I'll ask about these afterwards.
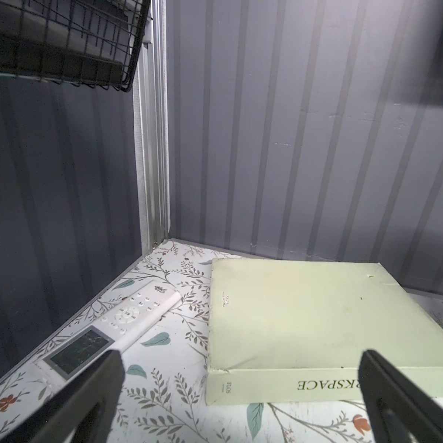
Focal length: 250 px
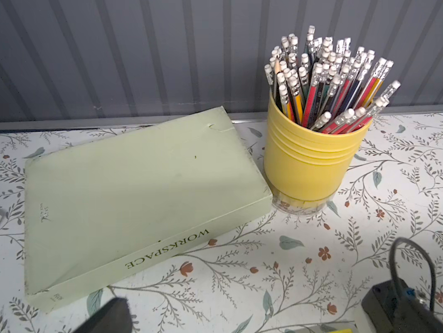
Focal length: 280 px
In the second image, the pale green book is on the left.
